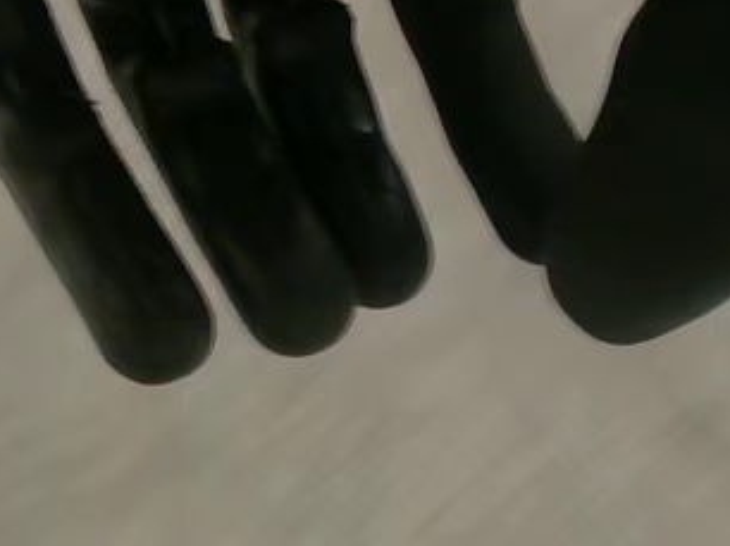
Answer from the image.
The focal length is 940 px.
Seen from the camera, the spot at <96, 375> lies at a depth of 568 millimeters.
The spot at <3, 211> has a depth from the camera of 569 millimeters.
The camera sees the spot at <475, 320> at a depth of 591 millimeters.
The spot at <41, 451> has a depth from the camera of 563 millimeters.
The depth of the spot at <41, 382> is 565 millimeters.
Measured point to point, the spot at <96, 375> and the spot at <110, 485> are 67 millimeters apart.
